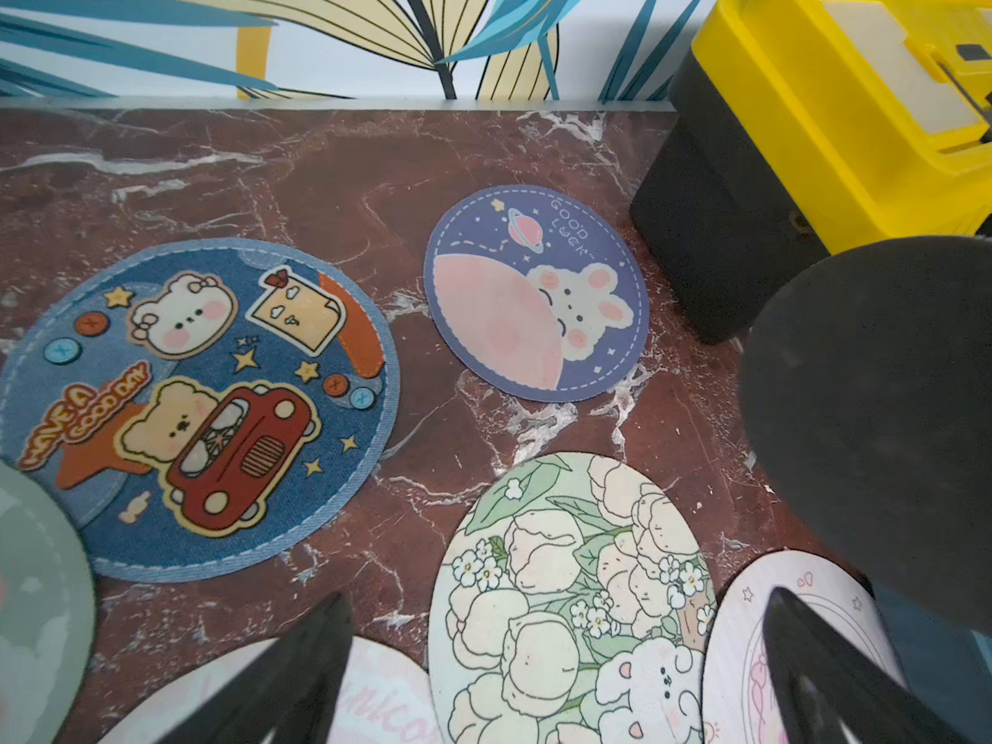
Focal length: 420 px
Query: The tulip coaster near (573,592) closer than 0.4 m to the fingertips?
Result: yes
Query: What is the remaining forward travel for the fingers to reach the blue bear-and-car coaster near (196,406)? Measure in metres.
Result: Projected onto the approach axis, the distance from the fingertips to the blue bear-and-car coaster near (196,406) comes to 0.13 m.
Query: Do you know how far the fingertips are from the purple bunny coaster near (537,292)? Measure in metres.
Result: From the end effector fingertips to the purple bunny coaster near (537,292) it is 0.25 m.
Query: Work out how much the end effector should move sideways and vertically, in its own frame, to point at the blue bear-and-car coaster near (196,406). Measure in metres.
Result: The in-plane displacement from the gripper axis to the blue bear-and-car coaster near (196,406) amounts to 0.19 m to the left and 0.03 m down.
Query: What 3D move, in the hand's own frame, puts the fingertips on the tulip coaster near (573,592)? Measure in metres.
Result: The hand-frame displacement from the fingertips to the tulip coaster near (573,592) is 0.01 m to the right, 0.13 m down and 0.10 m forward.
